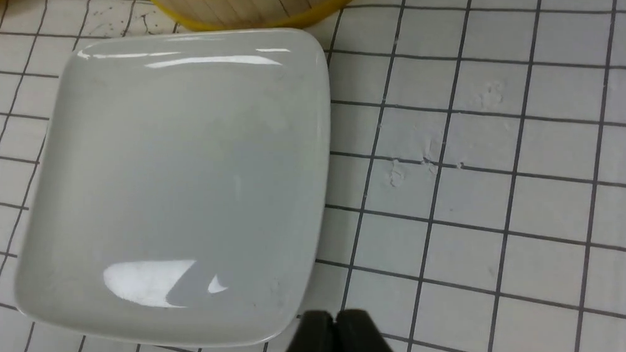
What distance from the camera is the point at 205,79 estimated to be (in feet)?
1.47

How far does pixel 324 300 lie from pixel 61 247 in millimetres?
213

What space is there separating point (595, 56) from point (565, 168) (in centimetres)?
8.0

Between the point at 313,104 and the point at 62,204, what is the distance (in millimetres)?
214

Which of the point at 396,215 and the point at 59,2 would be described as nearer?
the point at 396,215

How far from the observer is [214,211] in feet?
1.35

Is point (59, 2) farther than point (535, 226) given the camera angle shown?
Yes

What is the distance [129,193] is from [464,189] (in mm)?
249

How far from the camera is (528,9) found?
0.40 metres

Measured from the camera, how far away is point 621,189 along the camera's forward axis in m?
0.35

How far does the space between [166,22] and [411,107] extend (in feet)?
0.74

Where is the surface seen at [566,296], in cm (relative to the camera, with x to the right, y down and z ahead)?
(15.1, 7.1, 33.4)

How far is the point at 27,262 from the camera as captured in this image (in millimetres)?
426

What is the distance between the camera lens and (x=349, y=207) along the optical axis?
1.280 feet

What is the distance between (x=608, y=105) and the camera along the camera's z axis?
365 millimetres

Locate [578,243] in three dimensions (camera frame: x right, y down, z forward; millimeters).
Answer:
(160, 41, 342)

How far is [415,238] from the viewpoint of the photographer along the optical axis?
0.37 meters

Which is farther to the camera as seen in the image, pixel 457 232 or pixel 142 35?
pixel 142 35

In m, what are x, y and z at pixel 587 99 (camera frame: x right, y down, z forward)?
(0.177, -0.049, 0.370)

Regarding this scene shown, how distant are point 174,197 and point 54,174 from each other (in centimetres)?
10.7

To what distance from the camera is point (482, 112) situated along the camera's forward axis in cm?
38.6
